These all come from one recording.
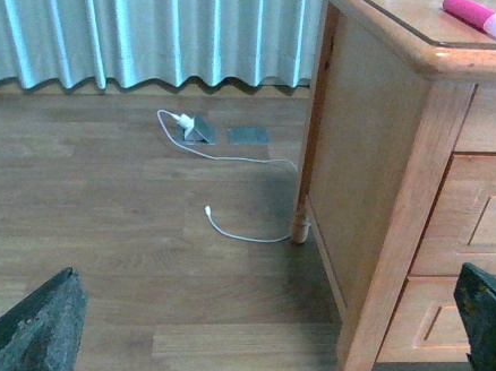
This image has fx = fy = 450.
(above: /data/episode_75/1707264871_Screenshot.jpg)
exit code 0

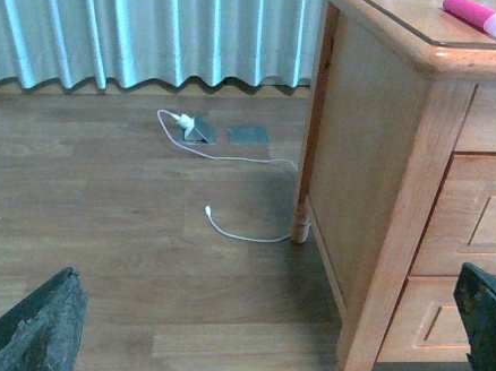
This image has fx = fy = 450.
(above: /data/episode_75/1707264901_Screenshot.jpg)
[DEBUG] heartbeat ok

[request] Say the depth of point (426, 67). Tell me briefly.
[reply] Approximately 0.36m.
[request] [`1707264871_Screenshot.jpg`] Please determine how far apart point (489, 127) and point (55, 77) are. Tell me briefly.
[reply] Best guess: 1.57m.
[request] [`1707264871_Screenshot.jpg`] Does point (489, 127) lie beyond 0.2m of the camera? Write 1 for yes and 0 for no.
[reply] 1
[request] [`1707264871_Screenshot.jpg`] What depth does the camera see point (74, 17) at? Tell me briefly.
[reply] It's roughly 1.49m from the lens.
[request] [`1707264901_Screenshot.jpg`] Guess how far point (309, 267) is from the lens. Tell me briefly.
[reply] 0.92m from the camera.
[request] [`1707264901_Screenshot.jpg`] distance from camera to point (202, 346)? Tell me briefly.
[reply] About 0.73m from the camera.
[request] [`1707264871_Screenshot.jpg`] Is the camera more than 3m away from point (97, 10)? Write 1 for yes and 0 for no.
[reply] 0
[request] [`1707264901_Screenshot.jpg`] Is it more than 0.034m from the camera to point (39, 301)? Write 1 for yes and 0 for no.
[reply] 1
